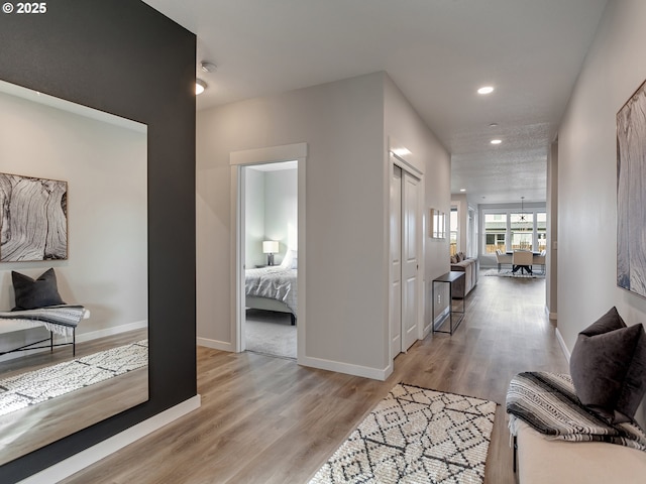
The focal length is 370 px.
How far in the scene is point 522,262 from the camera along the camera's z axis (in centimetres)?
1200

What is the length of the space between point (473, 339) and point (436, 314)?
819mm

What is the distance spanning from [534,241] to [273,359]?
13.7 m

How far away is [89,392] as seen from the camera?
79.7 inches

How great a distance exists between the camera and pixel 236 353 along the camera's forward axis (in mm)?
3848

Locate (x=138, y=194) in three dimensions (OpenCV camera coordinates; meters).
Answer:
(-1.11, -0.29, 2.22)

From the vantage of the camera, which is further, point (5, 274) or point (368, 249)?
point (368, 249)

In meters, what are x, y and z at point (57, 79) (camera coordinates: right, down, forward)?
(-1.32, -0.81, 1.82)

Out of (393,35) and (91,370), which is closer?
(91,370)

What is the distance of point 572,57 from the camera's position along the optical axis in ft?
9.64

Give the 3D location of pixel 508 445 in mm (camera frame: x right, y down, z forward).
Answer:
(1090, 1197, 2164)

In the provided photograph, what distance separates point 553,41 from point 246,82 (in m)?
2.50

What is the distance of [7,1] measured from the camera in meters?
1.63

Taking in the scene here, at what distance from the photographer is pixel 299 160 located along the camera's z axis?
11.6ft

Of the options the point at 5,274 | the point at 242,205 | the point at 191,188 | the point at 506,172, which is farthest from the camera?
the point at 506,172

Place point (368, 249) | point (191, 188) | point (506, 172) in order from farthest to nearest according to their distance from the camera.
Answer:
point (506, 172)
point (368, 249)
point (191, 188)

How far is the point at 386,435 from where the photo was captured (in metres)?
2.25

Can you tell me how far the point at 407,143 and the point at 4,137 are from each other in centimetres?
325

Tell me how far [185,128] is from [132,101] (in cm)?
39

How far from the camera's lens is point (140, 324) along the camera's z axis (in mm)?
2242

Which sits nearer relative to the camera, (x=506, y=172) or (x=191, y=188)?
(x=191, y=188)

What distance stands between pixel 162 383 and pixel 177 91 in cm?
193

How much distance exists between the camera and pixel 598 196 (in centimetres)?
246
